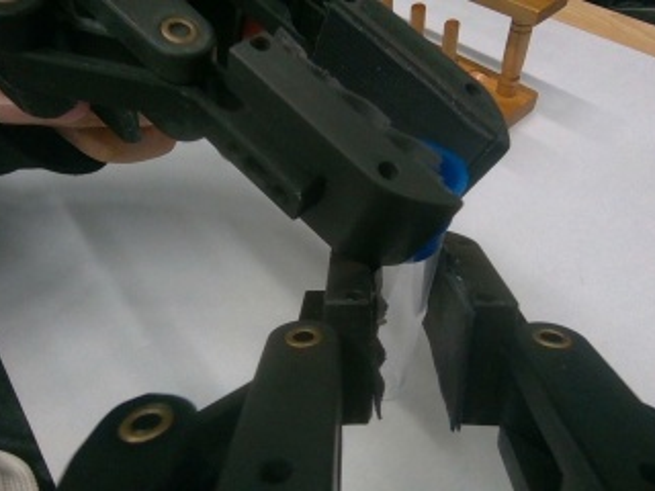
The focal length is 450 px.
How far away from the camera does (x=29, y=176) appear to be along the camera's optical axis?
32.7 centimetres

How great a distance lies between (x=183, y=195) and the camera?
0.302 m

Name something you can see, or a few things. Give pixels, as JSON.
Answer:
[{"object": "clear test tube", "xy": [400, 307]}]

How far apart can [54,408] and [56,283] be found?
0.253 ft

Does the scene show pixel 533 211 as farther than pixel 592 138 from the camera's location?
No

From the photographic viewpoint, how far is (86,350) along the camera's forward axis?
238 millimetres

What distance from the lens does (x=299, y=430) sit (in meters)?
0.052

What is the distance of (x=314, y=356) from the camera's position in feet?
0.217

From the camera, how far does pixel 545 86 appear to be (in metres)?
0.344

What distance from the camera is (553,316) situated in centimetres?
22.5

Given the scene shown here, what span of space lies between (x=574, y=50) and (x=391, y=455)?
371 millimetres

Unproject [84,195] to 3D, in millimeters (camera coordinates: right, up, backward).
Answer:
(-163, 34, -311)

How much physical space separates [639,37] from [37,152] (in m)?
0.508

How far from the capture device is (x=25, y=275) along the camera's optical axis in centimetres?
27.2

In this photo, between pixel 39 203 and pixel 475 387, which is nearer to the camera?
pixel 475 387

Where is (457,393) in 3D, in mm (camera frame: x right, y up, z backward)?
(23, -27, -78)

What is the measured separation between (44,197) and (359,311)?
311mm

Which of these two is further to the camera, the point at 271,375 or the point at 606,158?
the point at 606,158
